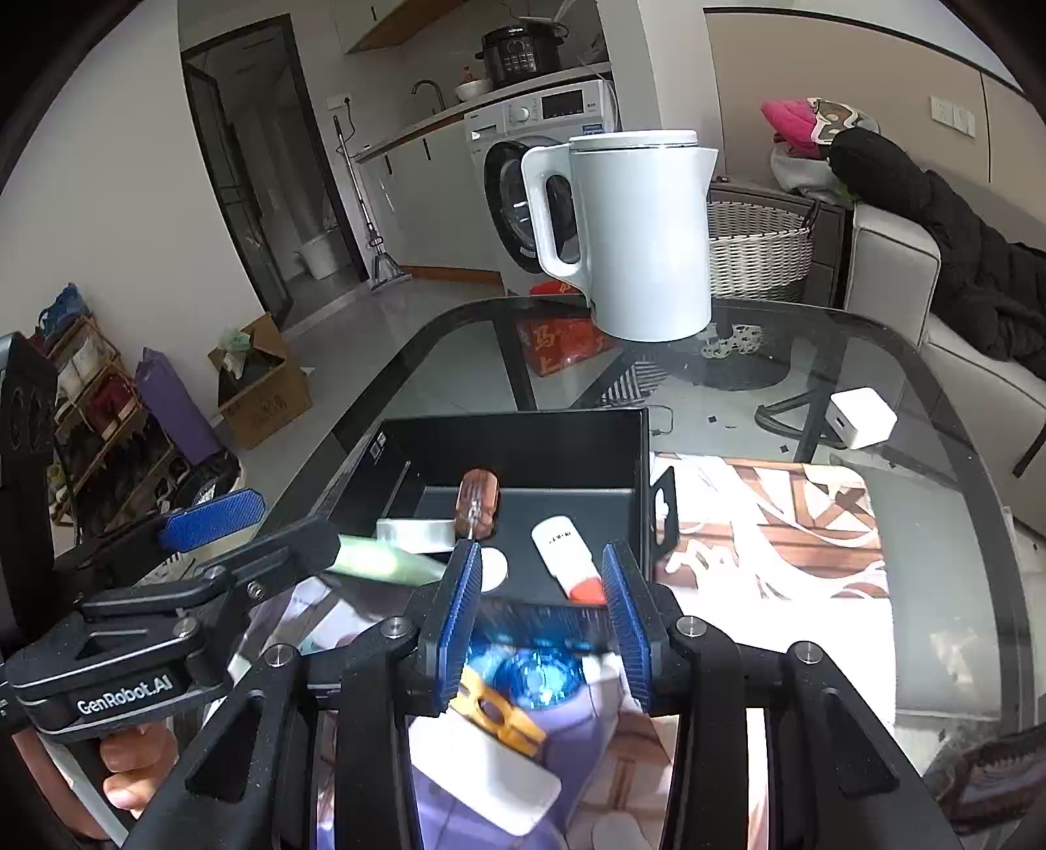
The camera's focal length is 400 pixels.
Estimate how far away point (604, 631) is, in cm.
16.3
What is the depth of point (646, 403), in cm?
33.5
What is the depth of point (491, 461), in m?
0.271
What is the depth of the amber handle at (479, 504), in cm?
25.7
